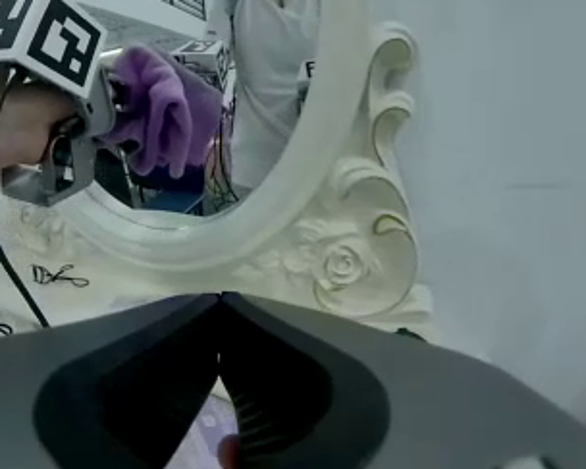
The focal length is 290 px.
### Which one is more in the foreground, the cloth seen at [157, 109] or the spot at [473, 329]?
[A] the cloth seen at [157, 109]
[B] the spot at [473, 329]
A

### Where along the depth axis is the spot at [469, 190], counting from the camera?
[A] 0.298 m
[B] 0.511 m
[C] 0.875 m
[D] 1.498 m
A

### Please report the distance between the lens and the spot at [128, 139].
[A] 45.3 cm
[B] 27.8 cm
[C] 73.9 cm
B

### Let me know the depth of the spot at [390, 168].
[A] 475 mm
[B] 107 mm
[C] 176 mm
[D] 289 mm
D

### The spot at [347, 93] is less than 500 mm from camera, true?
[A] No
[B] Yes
B

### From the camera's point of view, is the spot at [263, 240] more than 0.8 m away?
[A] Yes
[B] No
B

